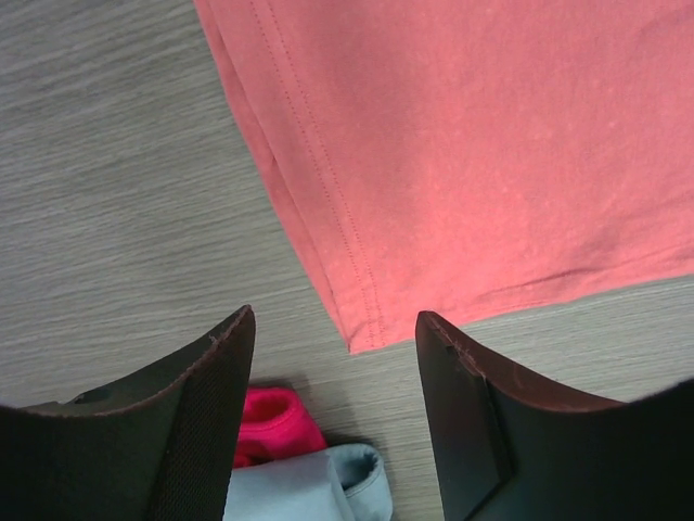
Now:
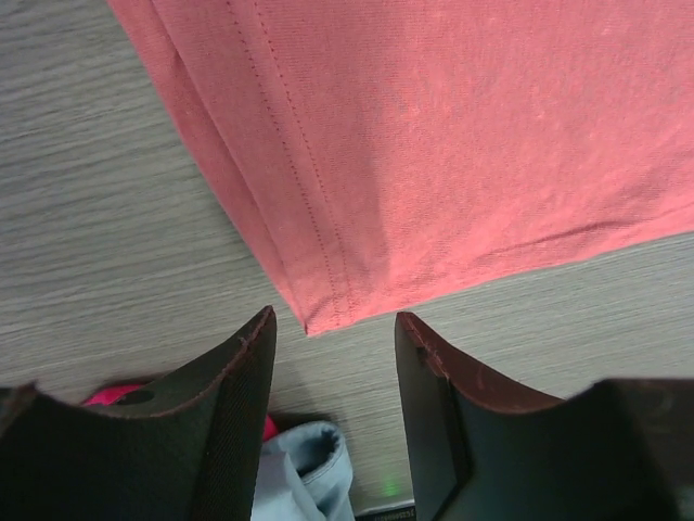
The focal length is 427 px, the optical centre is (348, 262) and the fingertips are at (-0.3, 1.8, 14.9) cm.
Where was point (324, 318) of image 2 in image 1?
[362, 339]
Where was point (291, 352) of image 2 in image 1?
[339, 372]
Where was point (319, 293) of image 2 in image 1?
[358, 318]
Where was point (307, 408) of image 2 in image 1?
[352, 431]
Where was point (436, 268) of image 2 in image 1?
[446, 303]
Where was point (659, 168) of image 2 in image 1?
[610, 227]
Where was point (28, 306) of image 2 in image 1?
[167, 317]
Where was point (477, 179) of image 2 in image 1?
[467, 234]
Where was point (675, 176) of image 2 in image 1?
[624, 233]
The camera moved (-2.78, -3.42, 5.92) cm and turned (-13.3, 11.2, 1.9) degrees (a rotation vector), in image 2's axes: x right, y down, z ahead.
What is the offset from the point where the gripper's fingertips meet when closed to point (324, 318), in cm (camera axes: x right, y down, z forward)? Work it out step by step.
In image 1: (362, 339)
Lens distortion: small
With the camera's turn undone = (362, 339) rotated by (13.3, -11.2, -1.9) degrees = (279, 240)
Disparity in y = 240 - 318 = -78 px
Pixels from centre = 240 - 262 = -22 px
Depth = (focal length * move down - pixels from centre * move ahead) / disparity = (427 * (-3.42) - (-22) * 5.92) / (-78) = (-1460.34 - (-130.24)) / (-78) = -1330.1 / (-78) = 17.1 cm
Right of the camera = (x - centre x) * depth / focal length = (324 - 348) * 17.1 / 427 = -1.0 cm
Down from the camera = (y - centre y) * depth / focal length = (318 - 262) * 17.1 / 427 = 2.2 cm
From the fingertips = (right, down, depth) - fingertips = (-1.0, 2.2, 17.1) - (-0.3, 1.8, 14.9) = (-0.7, 0.4, 2.2) cm
Between the fingers? no
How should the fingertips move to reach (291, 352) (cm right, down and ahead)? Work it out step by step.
In image 1: (339, 372)
Lens distortion: small
With the camera's turn undone = (339, 372) rotated by (13.3, -11.2, -1.9) degrees = (257, 273)
Disparity in y = 273 - 352 = -79 px
Pixels from centre = 273 - 262 = 11 px
Depth = (focal length * move down - pixels from centre * move ahead) / disparity = (427 * (-3.42) - 11 * 5.92) / (-79) = (-1460.34 - 65.12) / (-79) = -1525.46 / (-79) = 19.3 cm
Right of the camera = (x - centre x) * depth / focal length = (291 - 348) * 19.3 / 427 = -2.6 cm
Down from the camera = (y - centre y) * depth / focal length = (352 - 262) * 19.3 / 427 = 4.1 cm
From the fingertips = (right, down, depth) - fingertips = (-2.6, 4.1, 19.3) - (-0.3, 1.8, 14.9) = (-2.3, 2.3, 4.4) cm
Between the fingers? no
